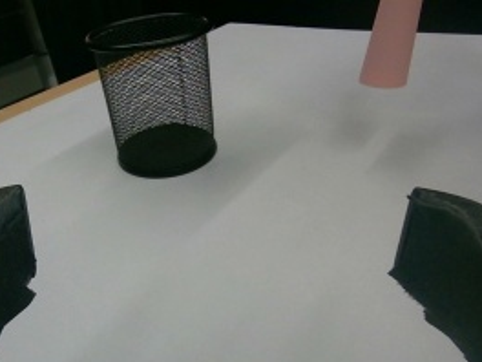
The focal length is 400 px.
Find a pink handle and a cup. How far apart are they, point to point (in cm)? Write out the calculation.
Pink handle: pixel (395, 31), depth: about 23.6 cm
Cup: pixel (150, 50), depth: about 24.6 cm
Difference in the image plane: about 14.8 cm
Depth difference = 24.6 - 23.6 = 1.0 cm
Total distance = sqrt(difference in the image plane^2 + depth difference^2) = sqrt(14.8^2 + 1.0^2) = 14.8 cm
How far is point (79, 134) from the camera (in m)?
0.390
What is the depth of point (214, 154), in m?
0.326
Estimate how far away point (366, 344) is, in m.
0.175
